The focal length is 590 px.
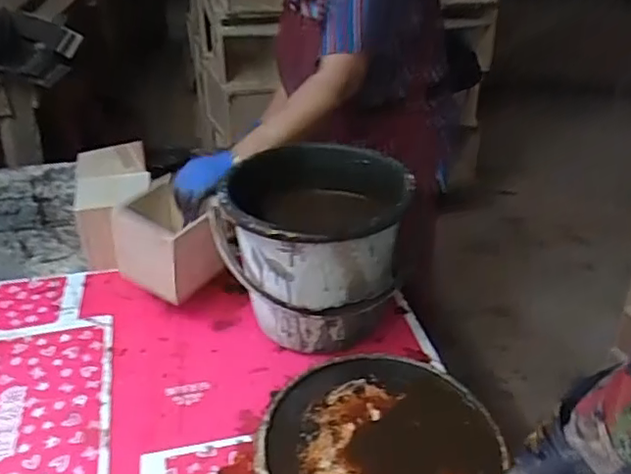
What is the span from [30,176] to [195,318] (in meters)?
0.643

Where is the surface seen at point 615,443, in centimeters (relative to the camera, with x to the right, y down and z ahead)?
(16.3, 11.2, 32.2)

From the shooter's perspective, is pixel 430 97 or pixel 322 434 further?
pixel 430 97

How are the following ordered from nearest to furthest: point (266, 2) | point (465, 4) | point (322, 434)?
point (322, 434)
point (266, 2)
point (465, 4)

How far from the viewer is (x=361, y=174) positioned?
0.908 metres

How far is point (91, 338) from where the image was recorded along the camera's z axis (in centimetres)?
89.2

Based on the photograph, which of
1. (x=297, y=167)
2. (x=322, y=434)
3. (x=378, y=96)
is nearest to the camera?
(x=322, y=434)

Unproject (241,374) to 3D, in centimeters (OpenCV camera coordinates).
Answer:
(-10.3, 19.2, 82.6)

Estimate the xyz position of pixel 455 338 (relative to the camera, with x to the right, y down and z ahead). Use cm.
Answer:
(43.3, 31.5, 183.5)

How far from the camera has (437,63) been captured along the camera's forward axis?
109.6 cm

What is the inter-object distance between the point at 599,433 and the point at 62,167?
1.269m

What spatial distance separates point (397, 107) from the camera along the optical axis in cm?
108.4

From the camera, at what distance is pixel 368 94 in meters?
1.016

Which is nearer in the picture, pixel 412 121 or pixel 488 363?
pixel 412 121

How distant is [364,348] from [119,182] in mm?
574

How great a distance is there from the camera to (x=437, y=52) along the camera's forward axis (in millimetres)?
1108

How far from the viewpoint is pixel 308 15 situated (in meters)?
1.012

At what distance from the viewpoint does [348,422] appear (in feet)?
2.453

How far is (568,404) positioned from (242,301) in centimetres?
65.9

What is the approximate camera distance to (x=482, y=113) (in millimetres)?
2277

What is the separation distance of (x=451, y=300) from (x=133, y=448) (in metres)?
1.329

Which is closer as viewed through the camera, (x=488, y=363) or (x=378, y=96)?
(x=378, y=96)

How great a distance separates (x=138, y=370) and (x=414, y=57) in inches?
27.94
